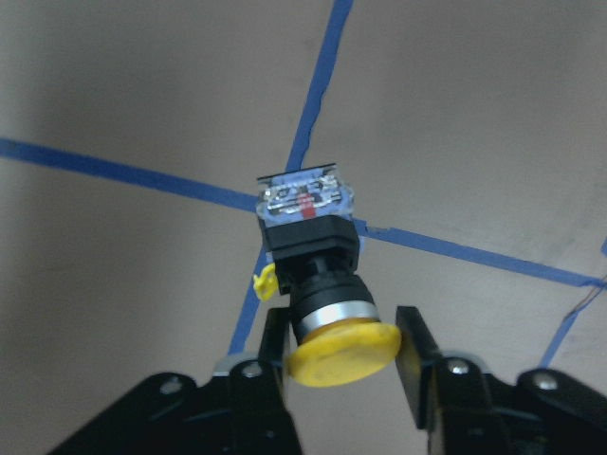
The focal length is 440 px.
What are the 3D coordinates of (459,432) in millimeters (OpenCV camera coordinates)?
(27, 38, 80)

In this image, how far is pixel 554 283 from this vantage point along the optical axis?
326 mm

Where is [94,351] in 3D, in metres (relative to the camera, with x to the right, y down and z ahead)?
(-0.129, 0.075, 0.264)

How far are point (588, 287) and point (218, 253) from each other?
276 millimetres

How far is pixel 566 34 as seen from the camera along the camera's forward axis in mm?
264

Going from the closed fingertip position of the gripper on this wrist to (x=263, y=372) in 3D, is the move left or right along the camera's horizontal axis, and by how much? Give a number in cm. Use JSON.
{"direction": "left", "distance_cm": 2.3}

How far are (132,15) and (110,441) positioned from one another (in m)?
0.20

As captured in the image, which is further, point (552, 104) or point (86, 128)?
point (552, 104)

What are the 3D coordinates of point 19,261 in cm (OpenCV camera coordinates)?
(-15.7, 1.9, 23.8)

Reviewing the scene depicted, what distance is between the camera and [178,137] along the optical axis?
9.25 inches

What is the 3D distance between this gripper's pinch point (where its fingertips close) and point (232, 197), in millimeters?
121

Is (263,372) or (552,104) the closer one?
(263,372)

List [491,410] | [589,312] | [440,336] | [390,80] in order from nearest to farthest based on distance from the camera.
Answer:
[491,410], [390,80], [440,336], [589,312]

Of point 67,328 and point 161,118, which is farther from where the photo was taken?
point 67,328

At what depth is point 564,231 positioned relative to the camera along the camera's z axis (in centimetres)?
31.2

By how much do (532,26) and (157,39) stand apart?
21.0 centimetres

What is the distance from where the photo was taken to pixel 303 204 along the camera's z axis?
16.3 centimetres

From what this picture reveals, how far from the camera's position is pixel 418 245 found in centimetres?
28.9

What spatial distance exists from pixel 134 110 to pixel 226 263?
0.10m

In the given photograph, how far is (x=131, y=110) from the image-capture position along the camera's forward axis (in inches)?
8.88

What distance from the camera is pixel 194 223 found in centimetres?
25.2

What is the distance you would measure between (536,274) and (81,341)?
0.30 m

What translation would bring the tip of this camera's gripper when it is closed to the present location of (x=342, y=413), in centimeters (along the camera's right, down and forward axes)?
(1.1, 9.8, 16.3)

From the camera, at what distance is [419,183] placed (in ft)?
0.90

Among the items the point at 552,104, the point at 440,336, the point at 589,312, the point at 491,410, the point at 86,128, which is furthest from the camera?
the point at 589,312

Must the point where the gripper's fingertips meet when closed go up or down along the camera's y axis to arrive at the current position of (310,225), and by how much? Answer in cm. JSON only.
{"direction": "up", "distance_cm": 3.9}

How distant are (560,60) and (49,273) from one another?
0.32 meters
